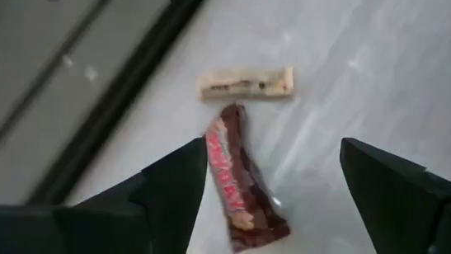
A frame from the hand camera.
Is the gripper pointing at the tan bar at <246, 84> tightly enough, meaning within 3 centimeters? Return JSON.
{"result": true}
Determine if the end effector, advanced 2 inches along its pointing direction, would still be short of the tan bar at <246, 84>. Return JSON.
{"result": true}
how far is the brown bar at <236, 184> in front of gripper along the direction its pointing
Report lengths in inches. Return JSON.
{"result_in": 2.0}
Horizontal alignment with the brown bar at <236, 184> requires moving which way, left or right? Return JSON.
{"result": "left"}
